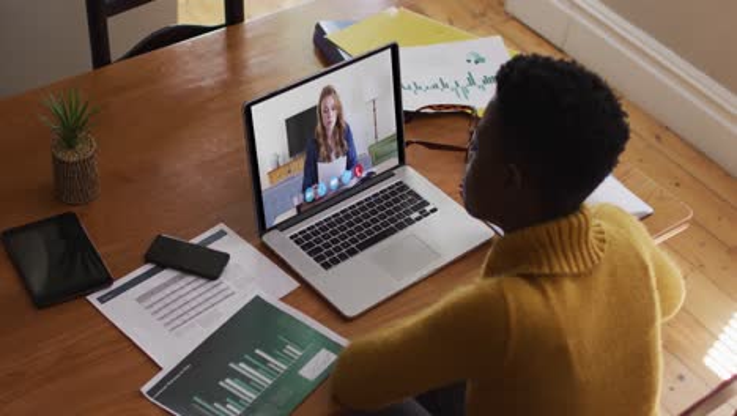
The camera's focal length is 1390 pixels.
is the yellow folder behind the laptop keyboard depth-wise
1) No 2) Yes
2
Tell me if the black phone is farther away than the paper with colorful chart at [451, 73].
1) Yes 2) No
2
distance camera the printed document at [188, 298]
1) 1.01 m 2) 3.25 m 3) 2.21 m 4) 1.50 m
3
From this vantage point, how far off is the open laptop?
1) 1.12 m 2) 5.11 m 3) 0.52 m 4) 2.39 m
4
How far away does point [219, 251] sit from the point where this was shot?
1) 3.70 m 2) 2.28 m
2
